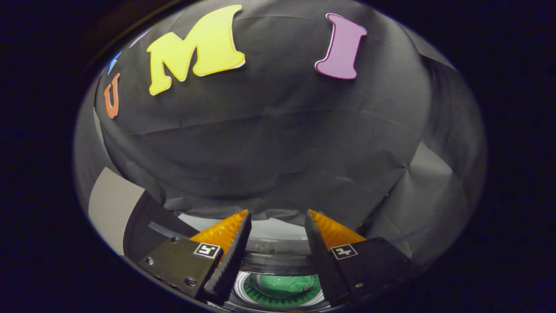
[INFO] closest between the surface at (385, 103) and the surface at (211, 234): surface at (211, 234)
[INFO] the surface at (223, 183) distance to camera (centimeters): 65.5
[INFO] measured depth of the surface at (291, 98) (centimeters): 35.8
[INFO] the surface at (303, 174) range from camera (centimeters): 61.9
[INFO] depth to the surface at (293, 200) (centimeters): 76.7
